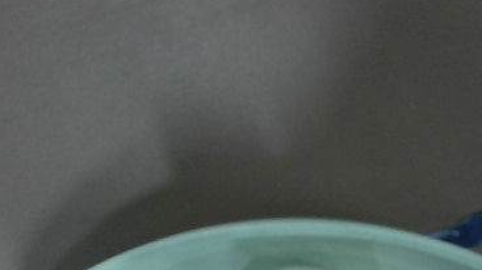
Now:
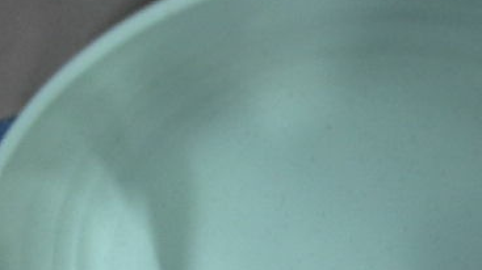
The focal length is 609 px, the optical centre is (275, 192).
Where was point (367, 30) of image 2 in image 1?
[261, 256]
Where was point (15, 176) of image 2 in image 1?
out of view
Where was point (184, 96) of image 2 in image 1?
out of view
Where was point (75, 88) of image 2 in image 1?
out of view
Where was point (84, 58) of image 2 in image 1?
out of view
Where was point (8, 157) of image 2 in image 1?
out of view
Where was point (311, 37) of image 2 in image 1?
[219, 263]
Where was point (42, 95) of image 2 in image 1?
out of view
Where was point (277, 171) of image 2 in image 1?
out of view
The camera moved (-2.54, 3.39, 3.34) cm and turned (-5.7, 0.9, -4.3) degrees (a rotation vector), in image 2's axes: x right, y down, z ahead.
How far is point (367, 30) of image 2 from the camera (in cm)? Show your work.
Same point in image 1: (261, 256)
Lens distortion: small
Without the rotation = (261, 256) rotated by (5.7, -0.9, 4.3) degrees = (249, 194)
Parallax in y = 194 - 30 = 164 px
Pixels from centre = 194 - 192 = 2 px
Depth = (focal length * move down - pixels from centre * move ahead) / parallax = (609 * 3.39 - 2 * 3.34) / 164 = (2064.51 - 6.68) / 164 = 2057.83 / 164 = 12.5 cm
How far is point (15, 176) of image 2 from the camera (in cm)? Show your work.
Same point in image 1: out of view, so can't triangulate
Depth ~ 13.0 cm
